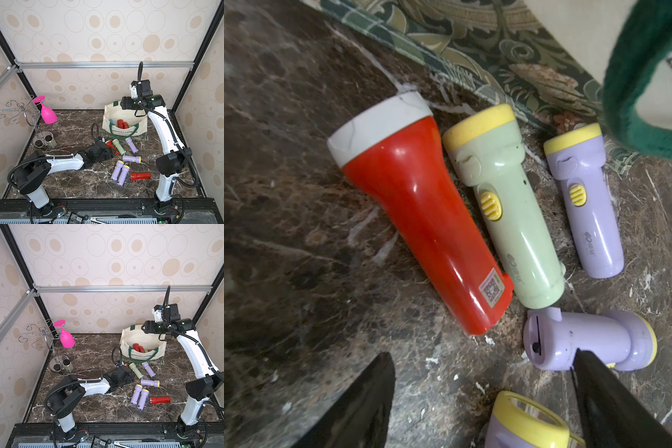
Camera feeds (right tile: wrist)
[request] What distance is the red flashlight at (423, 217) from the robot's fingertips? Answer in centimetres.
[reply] Roughly 6.4 centimeters.
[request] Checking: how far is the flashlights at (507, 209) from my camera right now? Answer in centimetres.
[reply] 14.8 centimeters or so.
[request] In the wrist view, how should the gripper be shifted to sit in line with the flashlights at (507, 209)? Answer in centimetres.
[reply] Just 1.5 centimeters right and 2.8 centimeters up.
